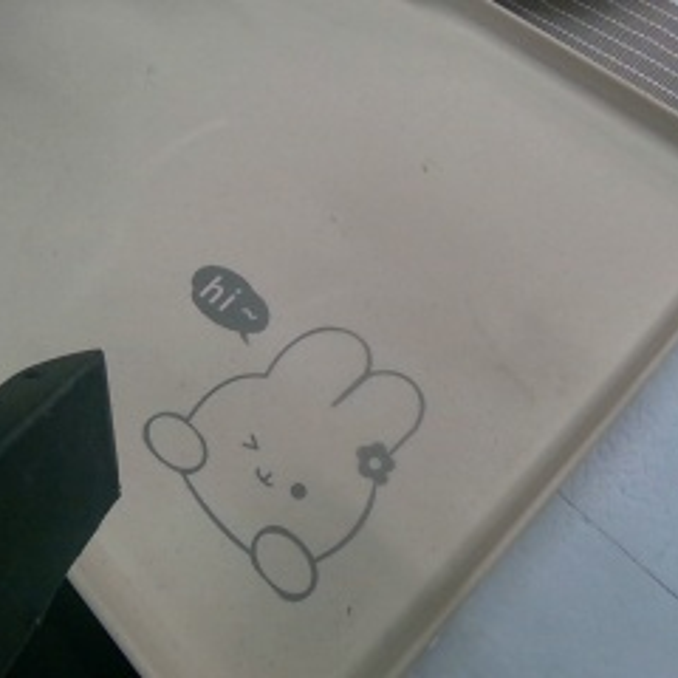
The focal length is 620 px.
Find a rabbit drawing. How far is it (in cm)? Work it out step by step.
Pixel: (275, 459)
Opposite edges: (214, 520), (386, 370)
Size in pixels = √((386 - 214)² + (520 - 370)²) = 228 px
True size ≈ 6.9 cm
Distance = focal length · true size / size in pixels = 620 · 6.9 / 228 = 18.8 cm
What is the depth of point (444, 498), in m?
0.177
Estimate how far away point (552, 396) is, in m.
0.194
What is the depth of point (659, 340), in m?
0.200
